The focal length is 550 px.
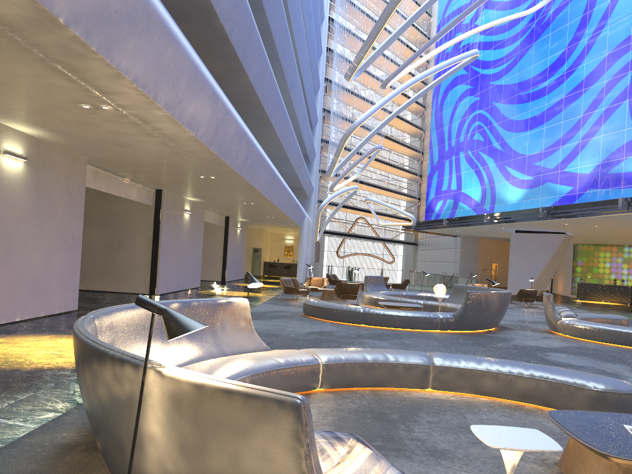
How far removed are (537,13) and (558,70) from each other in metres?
4.39

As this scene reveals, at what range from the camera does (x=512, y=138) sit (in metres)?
32.4

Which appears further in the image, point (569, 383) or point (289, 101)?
point (289, 101)

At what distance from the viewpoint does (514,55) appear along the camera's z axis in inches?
1287

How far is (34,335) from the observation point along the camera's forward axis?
873cm

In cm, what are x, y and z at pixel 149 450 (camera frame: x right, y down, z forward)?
(-75, 87, 244)

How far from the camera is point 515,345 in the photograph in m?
11.1

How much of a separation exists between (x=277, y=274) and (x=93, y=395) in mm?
38120

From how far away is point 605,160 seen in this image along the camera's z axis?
82.8ft

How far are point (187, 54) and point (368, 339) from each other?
6.02 meters

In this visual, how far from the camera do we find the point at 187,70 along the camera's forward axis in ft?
25.4

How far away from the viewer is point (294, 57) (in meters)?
21.3

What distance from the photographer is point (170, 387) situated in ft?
7.52

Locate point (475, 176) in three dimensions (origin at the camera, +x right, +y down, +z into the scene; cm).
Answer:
(1053, -525, 3610)

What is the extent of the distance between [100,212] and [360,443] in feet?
56.2

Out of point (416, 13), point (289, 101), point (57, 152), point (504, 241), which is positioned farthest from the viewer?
point (504, 241)

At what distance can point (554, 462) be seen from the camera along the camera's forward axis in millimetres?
4330

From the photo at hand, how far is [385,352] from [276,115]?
13604mm

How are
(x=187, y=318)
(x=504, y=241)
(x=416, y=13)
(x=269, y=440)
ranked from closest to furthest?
(x=269, y=440) → (x=187, y=318) → (x=416, y=13) → (x=504, y=241)

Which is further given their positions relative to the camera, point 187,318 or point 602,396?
point 602,396

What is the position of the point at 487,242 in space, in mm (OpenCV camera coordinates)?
(15114, -1132, 48271)

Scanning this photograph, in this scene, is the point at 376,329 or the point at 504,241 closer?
the point at 376,329

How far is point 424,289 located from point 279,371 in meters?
30.7
